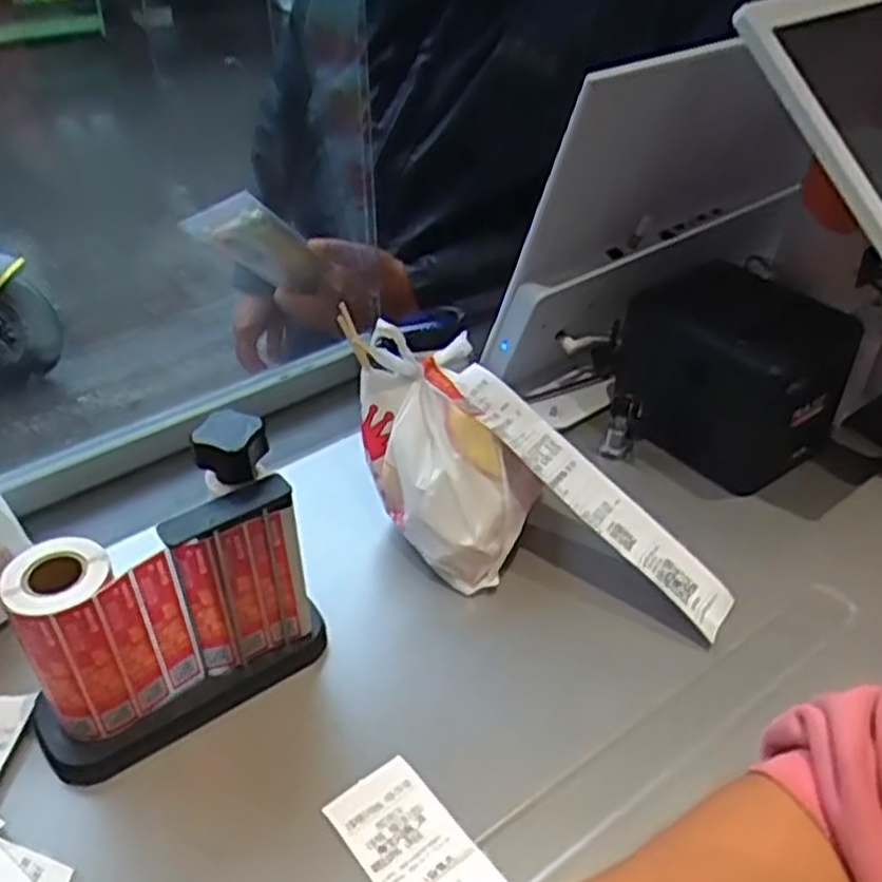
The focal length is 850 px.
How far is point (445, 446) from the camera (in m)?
0.578
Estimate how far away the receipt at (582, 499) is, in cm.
61.7
